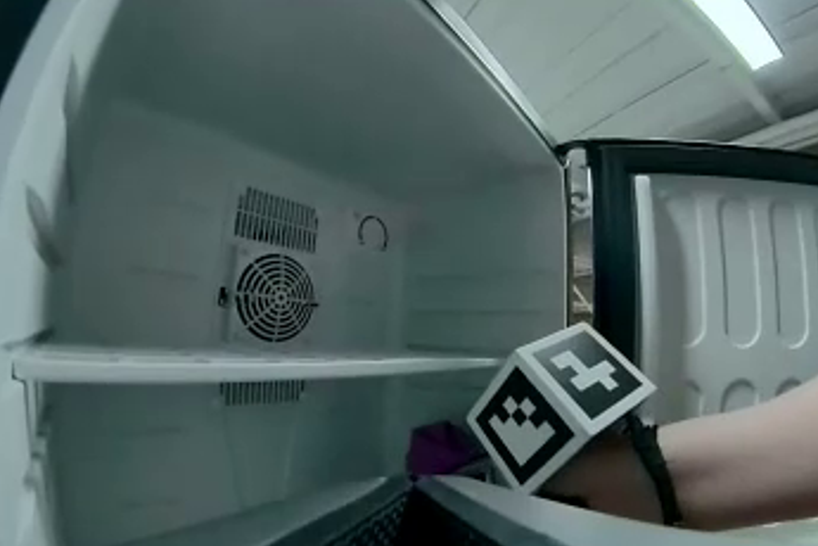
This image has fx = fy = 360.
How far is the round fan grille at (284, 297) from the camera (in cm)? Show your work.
Actual size ≈ 7.6 cm
Edge pixels: (235, 297), (314, 297)
Apparent size = 314 − 235 = 79 px
Depth = focal length × actual size / apparent size = 360 × 7.6 / 79 = 34.6 cm
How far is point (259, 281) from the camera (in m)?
0.31
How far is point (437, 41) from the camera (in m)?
0.19
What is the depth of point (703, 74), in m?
1.78
